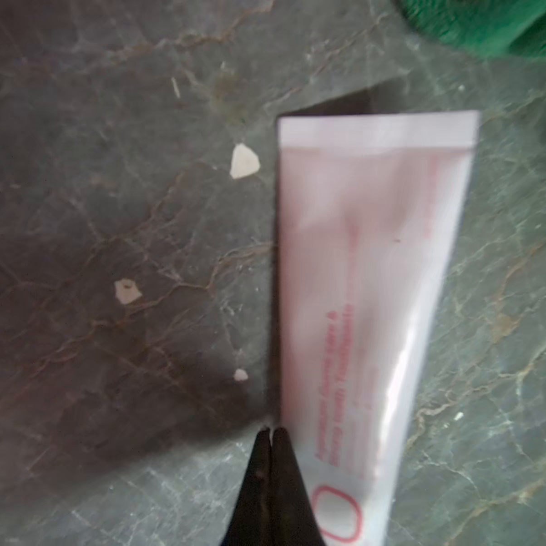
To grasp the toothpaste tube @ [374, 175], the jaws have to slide right.
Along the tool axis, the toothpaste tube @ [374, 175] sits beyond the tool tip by 2.2 centimeters.
